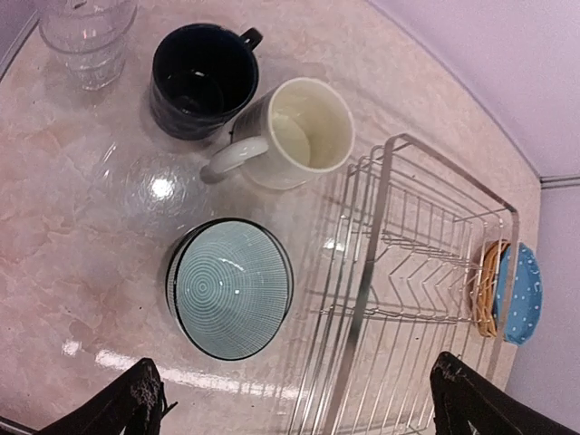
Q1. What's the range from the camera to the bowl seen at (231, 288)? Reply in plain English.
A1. The bowl seen at (231, 288) sits about 29.1 cm away.

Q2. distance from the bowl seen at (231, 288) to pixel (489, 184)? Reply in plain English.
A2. About 55.5 cm.

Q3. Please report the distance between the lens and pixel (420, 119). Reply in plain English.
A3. Roughly 46.8 cm.

